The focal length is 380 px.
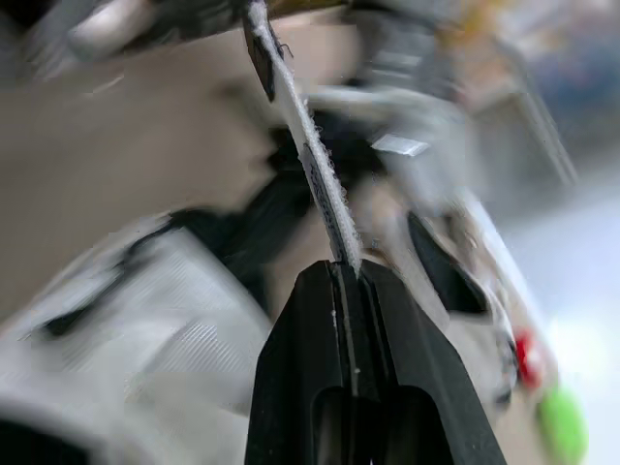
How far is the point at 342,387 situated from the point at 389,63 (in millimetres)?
185

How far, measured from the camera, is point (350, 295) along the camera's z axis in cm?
7.4

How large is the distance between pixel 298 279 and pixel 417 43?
0.177m

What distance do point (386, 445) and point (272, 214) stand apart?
125mm

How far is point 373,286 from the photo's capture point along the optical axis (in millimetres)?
74

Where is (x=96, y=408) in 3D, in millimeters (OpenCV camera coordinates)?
(-67, 55, 117)

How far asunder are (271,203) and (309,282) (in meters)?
0.101

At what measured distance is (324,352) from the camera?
0.062 m

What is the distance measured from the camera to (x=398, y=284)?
3.01 inches

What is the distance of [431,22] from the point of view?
204 mm

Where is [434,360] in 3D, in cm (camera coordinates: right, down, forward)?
(2.0, 2.1, 6.2)

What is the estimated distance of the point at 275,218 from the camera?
17.4cm

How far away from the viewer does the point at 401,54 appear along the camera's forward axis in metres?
0.200

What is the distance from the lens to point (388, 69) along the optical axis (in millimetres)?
198

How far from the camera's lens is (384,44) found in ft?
0.654

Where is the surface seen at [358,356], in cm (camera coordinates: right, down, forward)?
(0.8, 2.0, 6.3)
